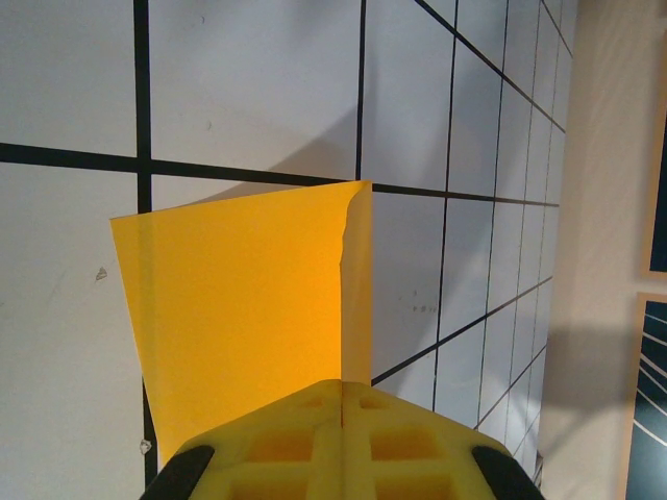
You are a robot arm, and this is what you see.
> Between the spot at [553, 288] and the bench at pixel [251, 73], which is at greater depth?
The spot at [553, 288].
